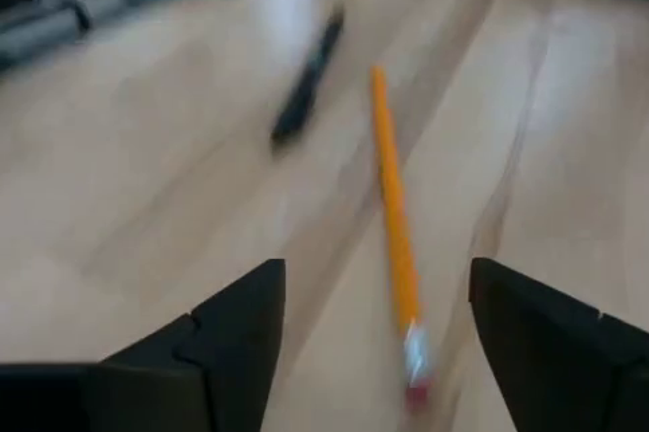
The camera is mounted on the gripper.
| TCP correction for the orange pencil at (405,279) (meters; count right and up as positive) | [0.014, -0.022] |
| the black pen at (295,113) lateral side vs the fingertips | left |
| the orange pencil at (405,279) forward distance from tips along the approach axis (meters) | 0.036 |
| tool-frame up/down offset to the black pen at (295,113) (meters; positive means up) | 0.024 |
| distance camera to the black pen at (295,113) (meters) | 0.199 |
